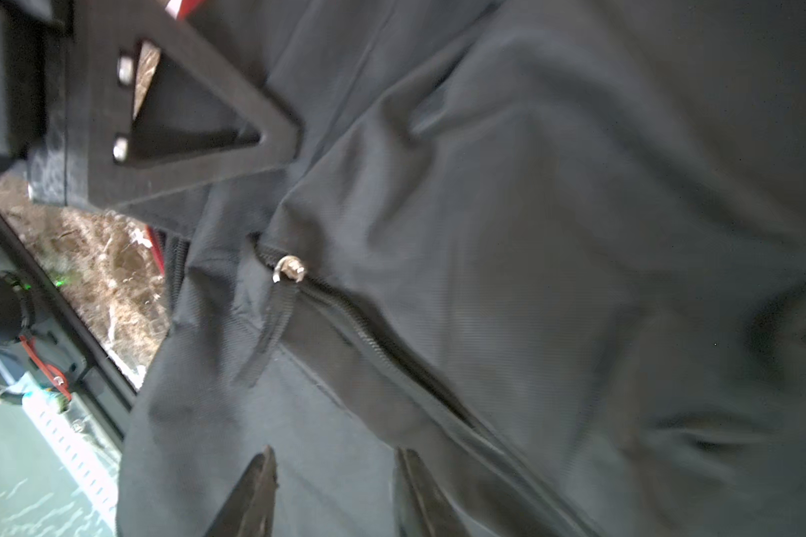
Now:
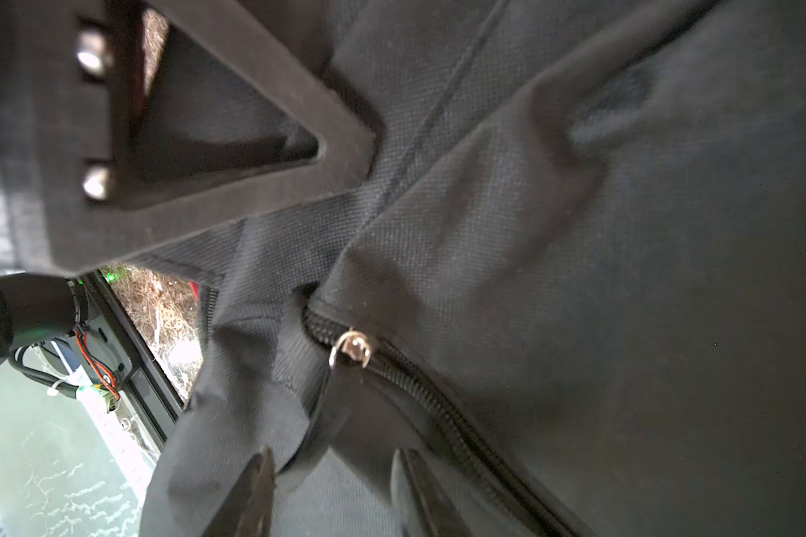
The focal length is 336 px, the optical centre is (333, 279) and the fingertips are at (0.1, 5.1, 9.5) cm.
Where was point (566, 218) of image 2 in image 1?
[416, 177]
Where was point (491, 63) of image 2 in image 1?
[366, 84]
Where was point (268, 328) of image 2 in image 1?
[228, 270]
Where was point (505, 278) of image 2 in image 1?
[387, 219]
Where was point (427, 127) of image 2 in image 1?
[331, 125]
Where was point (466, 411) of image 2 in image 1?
[370, 315]
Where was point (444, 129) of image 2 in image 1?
[341, 126]
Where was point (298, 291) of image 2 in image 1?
[250, 236]
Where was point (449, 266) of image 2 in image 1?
[350, 213]
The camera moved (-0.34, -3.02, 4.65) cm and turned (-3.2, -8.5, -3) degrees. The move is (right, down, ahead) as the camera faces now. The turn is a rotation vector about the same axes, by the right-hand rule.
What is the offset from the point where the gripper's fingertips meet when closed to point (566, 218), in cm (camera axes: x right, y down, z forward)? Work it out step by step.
Same point in image 1: (416, 177)
Lens distortion: small
With the camera's turn undone = (416, 177) rotated by (3.2, 8.5, 3) degrees = (480, 156)
Shift in x = 480 − 566 = -86 px
Pixels from centre = 480 − 333 = 147 px
Depth = (focal length × move right − pixels from centre × move ahead) / shift = (336 × (-0.34) − 147 × 4.65) / (-86) = (-114.24 − 683.55) / (-86) = -797.79 / (-86) = 9.3 cm
Right of the camera = (x − centre x) × depth / focal length = (566 − 333) × 9.3 / 336 = 6.4 cm
Down from the camera = (y − centre y) × depth / focal length = (218 − 279) × 9.3 / 336 = -1.7 cm
Offset = (right, down, depth) − fingertips = (6.4, -1.7, 9.3) − (0.1, 5.1, 9.5) = (6.3, -6.8, -0.2) cm
Would the fingertips close on that exact spot? no
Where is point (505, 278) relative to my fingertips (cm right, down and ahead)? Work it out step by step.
Same point in image 1: (387, 219)
Lens distortion: small, but non-square pixels can throw off triangulation
Depth ≈ 9.0 cm
Right of the camera = (x − centre x) × depth / focal length = (505 − 333) × 9.0 / 336 = 4.6 cm
Down from the camera = (y − centre y) × depth / focal length = (278 − 279) × 9.0 / 336 = 0.0 cm
Offset = (right, down, depth) − fingertips = (4.6, 0.0, 9.0) − (0.1, 5.1, 9.5) = (4.5, -5.1, -0.5) cm
Would the fingertips close on that exact spot? no
